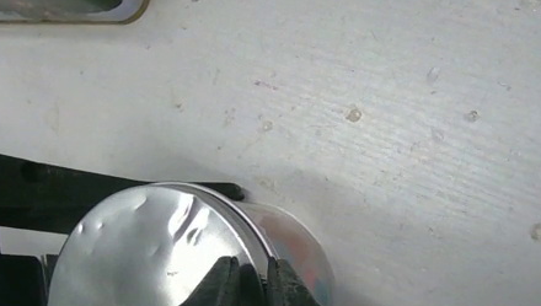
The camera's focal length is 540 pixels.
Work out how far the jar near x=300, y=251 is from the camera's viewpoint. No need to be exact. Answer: 8 in
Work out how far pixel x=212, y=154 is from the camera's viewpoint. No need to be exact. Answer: 9 in
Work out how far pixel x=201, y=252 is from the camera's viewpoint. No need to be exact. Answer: 6 in
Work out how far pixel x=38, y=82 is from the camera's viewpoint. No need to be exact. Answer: 11 in
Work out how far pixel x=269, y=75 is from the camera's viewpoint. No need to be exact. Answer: 9 in
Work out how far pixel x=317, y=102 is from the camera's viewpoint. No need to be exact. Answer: 9 in
